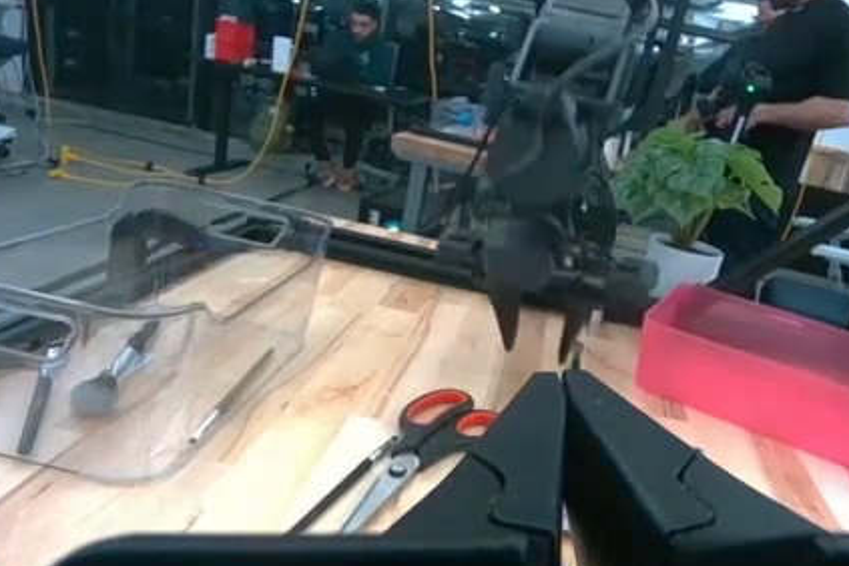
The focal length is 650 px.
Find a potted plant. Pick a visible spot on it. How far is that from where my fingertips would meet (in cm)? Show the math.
Where the fingertips would meet: pixel (568, 402), depth ≈ 11.0 cm
Potted plant: pixel (685, 171), depth ≈ 78.8 cm
Forward = object depth - fingertip depth = 78.8 - 11.0 = 67.8 cm
Right of the fingertips ≈ 20.5 cm
Down from the fingertips ≈ -16.1 cm
Total distance = √(forward² + right² + down²) = √(67.8² + 20.5² + (-16.1)²) = 72.6 cm
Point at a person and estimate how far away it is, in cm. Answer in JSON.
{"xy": [805, 41], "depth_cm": 191.9}
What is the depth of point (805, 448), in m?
0.573
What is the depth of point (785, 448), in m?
0.572
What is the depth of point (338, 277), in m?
0.749
